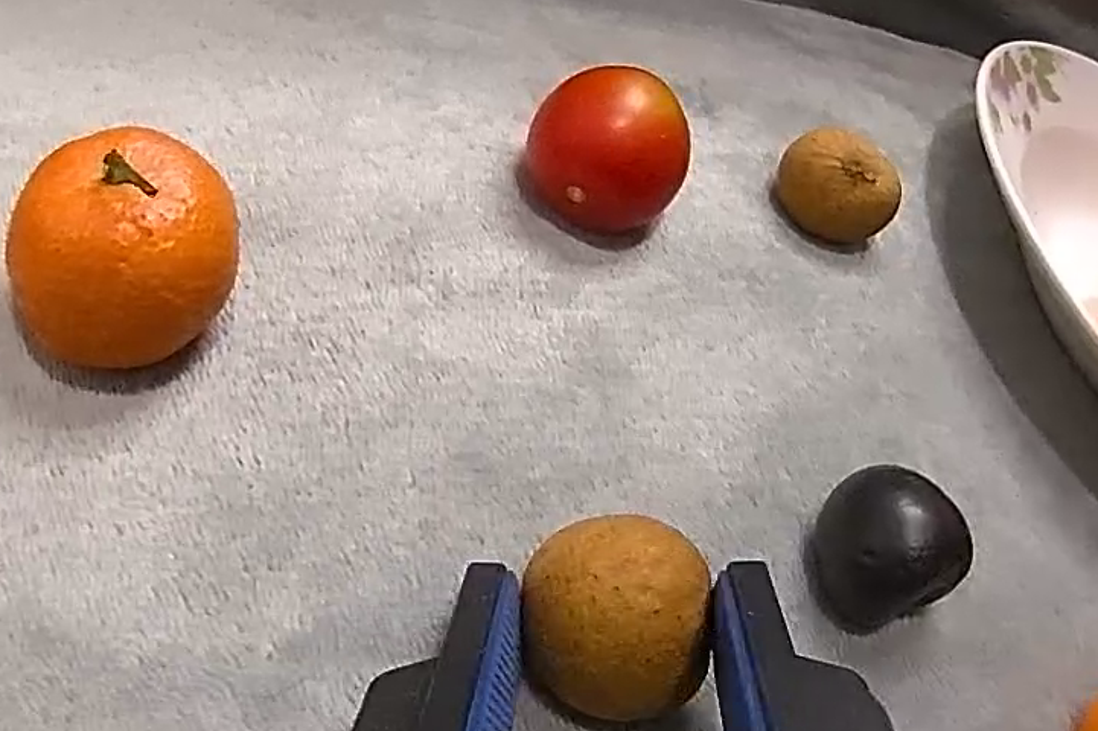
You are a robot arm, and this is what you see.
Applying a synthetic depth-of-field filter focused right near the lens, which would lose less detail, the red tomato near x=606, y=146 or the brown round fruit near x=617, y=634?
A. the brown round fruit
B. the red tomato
A
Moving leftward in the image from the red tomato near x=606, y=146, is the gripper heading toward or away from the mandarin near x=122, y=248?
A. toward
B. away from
A
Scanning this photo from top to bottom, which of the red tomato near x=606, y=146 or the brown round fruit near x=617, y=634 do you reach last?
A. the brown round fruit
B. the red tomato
A
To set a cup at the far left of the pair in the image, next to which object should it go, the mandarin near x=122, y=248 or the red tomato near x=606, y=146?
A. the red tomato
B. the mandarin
B
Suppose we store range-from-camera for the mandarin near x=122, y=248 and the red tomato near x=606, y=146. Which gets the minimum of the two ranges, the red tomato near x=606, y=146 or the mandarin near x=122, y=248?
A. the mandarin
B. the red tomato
A
